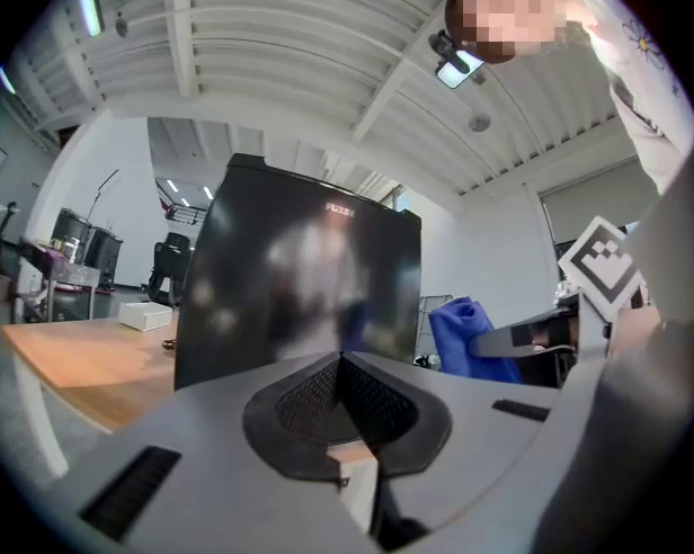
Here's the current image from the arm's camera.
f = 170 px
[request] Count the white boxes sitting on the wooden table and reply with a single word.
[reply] One
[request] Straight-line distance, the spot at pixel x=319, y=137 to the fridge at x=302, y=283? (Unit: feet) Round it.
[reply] Approximately 6 ft.
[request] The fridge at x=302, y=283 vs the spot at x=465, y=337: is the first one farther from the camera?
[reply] Yes
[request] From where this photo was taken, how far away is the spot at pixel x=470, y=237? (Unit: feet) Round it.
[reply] Somewhere near 7 ft.
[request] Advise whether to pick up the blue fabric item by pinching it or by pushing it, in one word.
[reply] Pinching
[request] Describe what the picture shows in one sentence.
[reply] A wide-angle view over a grey gripper shows a glossy black fridge-like appliance beside a wooden table, with a blue cloth-like item to the right and a person partly visible at the upper right, in a white room with a beamed ceiling.
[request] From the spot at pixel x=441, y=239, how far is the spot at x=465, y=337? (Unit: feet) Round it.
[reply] Around 10 ft, point to point.
